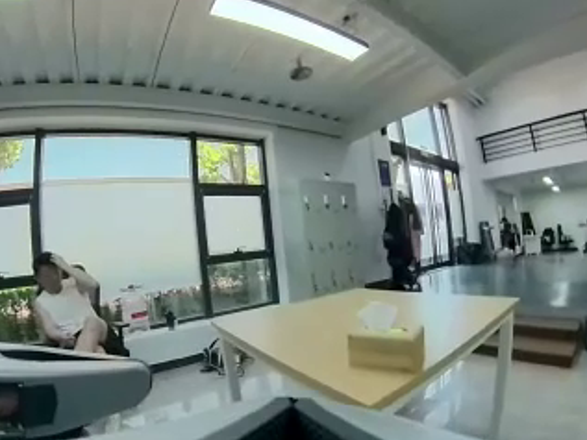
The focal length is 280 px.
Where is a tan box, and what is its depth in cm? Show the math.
Pixel: (397, 350)
Edges: (349, 349), (423, 349)
Apparent size = 423 - 349 = 74 px
True size ≈ 16.3 cm
Depth = focal length × true size / apparent size = 280 × 16.3 / 74 = 61.7 cm
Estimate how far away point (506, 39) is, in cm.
182.2
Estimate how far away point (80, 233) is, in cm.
230.8
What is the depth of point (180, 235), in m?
2.866
